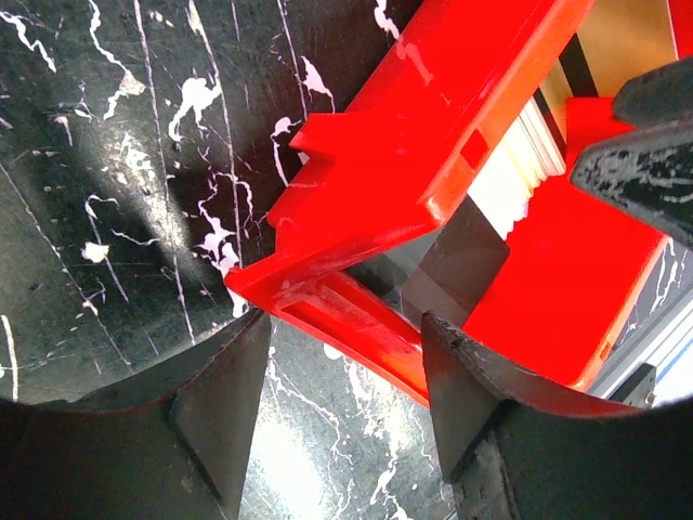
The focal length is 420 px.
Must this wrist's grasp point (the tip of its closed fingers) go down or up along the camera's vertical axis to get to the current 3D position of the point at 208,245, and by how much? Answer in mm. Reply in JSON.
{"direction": "up", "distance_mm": 26}

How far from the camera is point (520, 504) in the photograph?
68 millimetres

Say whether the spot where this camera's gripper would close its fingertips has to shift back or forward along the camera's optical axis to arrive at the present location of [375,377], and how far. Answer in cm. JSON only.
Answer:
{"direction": "forward", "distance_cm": 5.7}

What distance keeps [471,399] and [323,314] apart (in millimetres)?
54

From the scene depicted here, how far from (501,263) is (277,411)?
118mm

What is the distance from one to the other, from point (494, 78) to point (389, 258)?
75 mm

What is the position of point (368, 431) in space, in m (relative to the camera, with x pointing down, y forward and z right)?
(0.085, 0.214, 0.010)

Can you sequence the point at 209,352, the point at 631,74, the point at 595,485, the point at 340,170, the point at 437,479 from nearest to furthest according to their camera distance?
the point at 595,485
the point at 209,352
the point at 340,170
the point at 631,74
the point at 437,479

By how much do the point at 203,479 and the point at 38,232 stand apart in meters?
0.08

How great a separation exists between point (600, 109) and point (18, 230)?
220 millimetres

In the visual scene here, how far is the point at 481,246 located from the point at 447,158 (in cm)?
10.2

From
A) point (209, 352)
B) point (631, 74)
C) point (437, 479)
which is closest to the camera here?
point (209, 352)

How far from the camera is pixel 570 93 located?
0.19 m

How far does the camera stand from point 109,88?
115 mm

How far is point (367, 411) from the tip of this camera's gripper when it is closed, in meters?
0.08

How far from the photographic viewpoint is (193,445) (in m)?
0.08

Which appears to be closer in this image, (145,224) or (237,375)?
(237,375)

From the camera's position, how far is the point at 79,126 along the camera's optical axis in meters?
0.11

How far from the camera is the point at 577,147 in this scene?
194 mm

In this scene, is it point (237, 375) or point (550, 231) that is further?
point (550, 231)

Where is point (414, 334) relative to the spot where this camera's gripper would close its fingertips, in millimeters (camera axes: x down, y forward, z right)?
(6, 5, 26)

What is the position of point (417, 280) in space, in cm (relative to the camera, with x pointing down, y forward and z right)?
(0.6, 16.5, 2.7)

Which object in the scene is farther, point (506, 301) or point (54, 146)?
point (506, 301)

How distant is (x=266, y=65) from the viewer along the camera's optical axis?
0.14m

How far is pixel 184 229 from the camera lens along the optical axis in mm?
137

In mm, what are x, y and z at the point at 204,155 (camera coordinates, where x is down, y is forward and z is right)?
(-35, 134, -46)

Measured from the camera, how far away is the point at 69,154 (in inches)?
4.50
